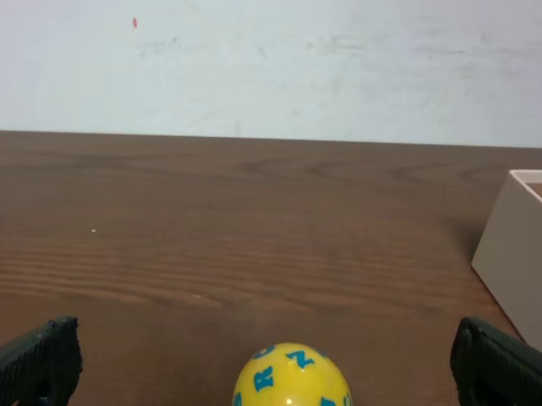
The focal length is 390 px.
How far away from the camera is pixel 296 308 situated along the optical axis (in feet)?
1.056

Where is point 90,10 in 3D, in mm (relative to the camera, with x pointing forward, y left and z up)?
(504, 238, 255)

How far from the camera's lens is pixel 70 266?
351 millimetres

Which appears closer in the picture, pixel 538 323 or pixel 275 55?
pixel 538 323

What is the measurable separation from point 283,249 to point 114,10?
15.30 inches

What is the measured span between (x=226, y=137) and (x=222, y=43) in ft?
0.458

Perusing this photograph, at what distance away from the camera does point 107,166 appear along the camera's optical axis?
0.515m

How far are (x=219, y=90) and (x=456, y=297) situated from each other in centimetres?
40.7

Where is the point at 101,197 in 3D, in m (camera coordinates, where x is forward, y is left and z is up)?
(0.449, 0.197, 0.006)

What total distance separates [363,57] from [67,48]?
0.410 metres

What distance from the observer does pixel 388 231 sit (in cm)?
41.7

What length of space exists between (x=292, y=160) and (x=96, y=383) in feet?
1.224

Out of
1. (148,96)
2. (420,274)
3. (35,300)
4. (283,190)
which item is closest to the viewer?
(35,300)

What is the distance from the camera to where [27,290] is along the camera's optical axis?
1.064 ft

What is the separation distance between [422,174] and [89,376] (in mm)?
450

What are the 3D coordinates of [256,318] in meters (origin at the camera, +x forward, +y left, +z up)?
(0.310, 0.012, -0.092)

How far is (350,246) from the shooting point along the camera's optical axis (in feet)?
1.287

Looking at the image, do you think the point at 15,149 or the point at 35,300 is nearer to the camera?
the point at 35,300

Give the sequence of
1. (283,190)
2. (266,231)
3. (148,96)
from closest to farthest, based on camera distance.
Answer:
(266,231), (283,190), (148,96)

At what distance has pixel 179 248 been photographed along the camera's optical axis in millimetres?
379

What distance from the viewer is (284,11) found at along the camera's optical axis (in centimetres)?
50.4

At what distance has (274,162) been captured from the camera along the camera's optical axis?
0.540 meters

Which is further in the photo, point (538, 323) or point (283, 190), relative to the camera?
point (283, 190)
